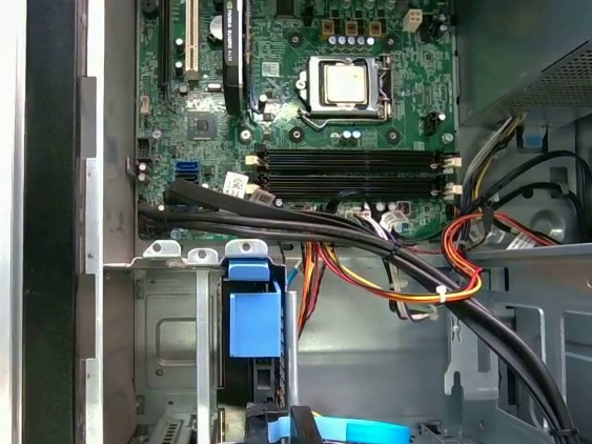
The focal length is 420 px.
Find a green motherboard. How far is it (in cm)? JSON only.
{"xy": [188, 134], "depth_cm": 31.2}
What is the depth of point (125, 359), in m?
0.284
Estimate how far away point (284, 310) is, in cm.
18.0
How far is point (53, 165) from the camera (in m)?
0.150
